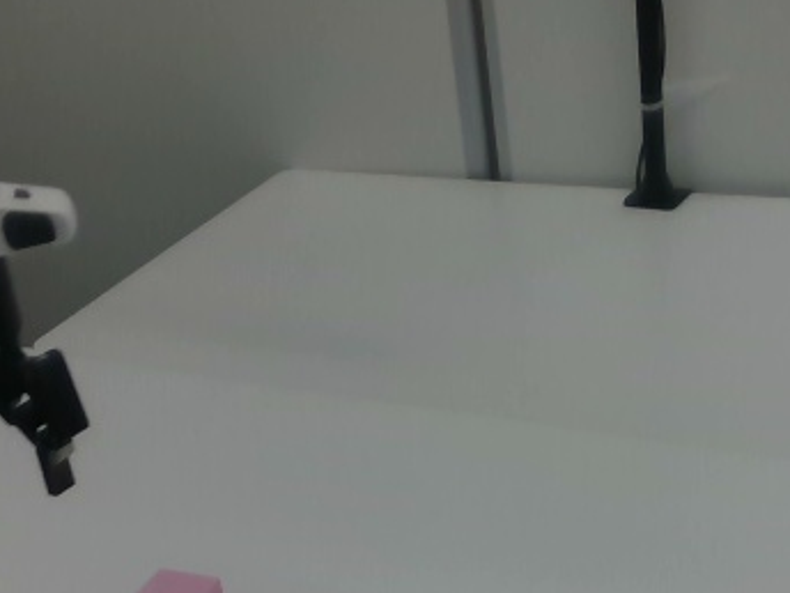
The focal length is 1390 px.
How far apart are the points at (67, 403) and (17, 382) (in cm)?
3.6
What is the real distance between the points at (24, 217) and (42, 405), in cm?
12.4
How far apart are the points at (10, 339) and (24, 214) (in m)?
0.09
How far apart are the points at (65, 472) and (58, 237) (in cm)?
16.5
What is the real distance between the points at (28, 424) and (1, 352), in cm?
5.2
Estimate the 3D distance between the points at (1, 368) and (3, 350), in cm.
1.3
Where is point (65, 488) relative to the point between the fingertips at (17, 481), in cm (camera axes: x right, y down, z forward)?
4.2, 0.5, -2.4
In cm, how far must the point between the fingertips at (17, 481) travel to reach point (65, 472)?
5.8
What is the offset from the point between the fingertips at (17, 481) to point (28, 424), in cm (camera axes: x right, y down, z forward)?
2.6, -3.9, -5.8
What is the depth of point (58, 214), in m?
0.91
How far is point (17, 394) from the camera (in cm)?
96.0
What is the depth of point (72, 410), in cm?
95.2
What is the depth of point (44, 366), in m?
0.93
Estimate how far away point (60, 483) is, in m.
0.97
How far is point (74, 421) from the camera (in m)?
0.95
